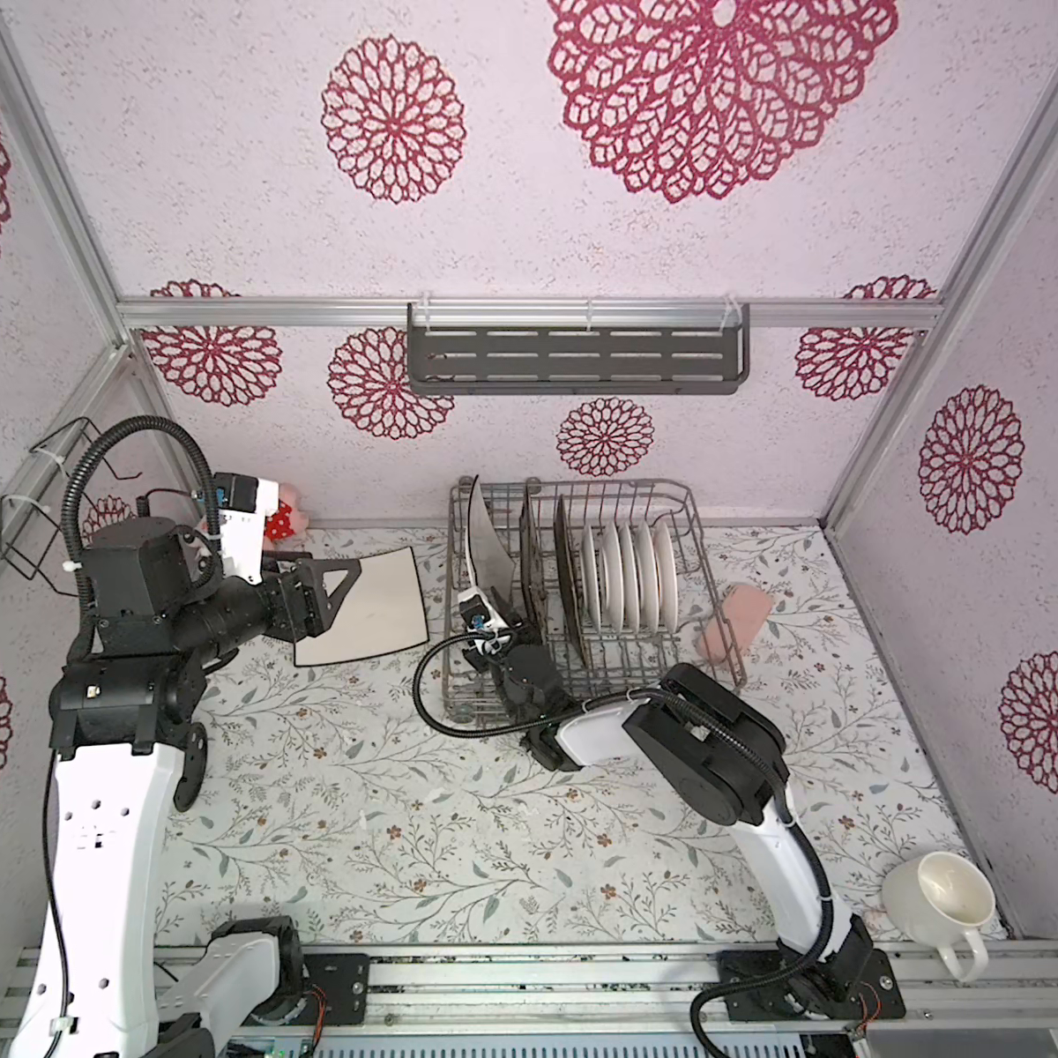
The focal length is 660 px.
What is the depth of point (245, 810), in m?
0.89
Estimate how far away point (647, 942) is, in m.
0.79
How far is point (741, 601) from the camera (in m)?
1.10
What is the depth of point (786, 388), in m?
1.08
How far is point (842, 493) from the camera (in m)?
1.21
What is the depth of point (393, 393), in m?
1.07
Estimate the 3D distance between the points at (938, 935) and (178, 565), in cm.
92.9
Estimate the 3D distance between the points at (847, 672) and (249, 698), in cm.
93.1
